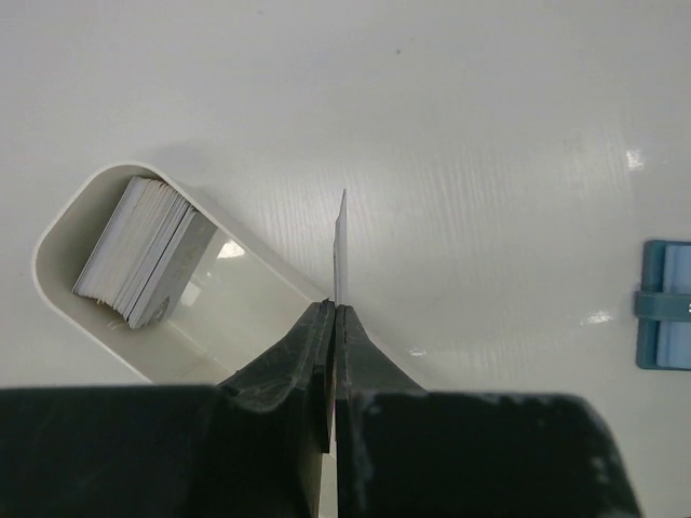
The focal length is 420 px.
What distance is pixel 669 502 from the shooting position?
33.9 cm

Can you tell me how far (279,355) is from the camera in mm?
93

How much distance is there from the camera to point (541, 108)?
32.9 centimetres

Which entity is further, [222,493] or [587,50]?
[587,50]

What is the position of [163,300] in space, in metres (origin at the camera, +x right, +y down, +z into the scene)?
(-0.126, 0.025, 0.286)

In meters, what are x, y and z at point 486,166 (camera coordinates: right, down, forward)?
(0.108, -0.076, 0.330)

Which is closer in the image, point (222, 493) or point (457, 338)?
point (222, 493)

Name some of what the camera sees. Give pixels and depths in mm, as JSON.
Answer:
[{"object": "white tray", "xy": [65, 231], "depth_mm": 250}]

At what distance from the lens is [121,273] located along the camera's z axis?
0.262m

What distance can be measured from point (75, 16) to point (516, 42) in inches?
13.70

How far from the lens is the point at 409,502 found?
2.8 cm

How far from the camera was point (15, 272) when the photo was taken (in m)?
0.330

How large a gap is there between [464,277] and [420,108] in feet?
0.451

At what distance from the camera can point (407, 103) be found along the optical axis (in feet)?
1.079

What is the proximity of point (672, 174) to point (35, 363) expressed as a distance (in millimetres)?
531

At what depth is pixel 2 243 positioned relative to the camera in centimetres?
32.8

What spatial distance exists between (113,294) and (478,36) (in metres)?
0.325
